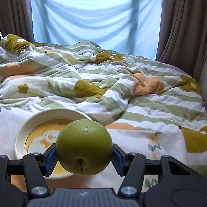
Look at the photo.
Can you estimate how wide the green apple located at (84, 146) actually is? 46 mm
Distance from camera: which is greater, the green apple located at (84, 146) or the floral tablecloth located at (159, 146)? the floral tablecloth
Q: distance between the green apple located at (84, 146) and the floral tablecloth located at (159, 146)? 312 mm
